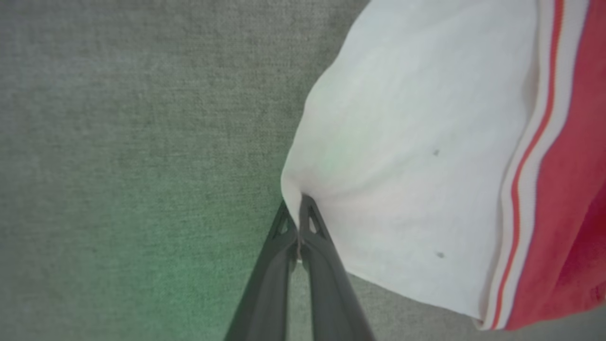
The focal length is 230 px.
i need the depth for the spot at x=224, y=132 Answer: roughly 3.3 in
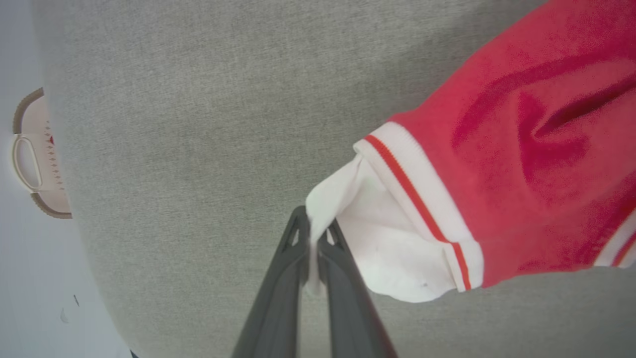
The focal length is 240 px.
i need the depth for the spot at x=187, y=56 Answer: roughly 6.6 in
